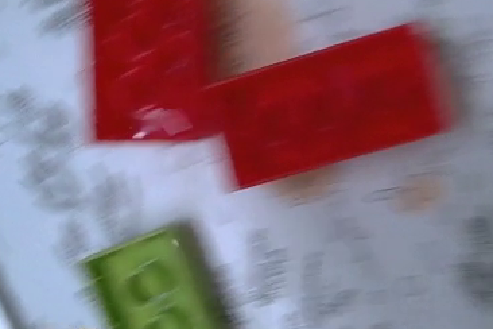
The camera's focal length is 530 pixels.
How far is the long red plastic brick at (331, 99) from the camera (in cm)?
14.9
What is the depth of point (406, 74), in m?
0.148
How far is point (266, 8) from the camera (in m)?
0.171
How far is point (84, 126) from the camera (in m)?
0.179
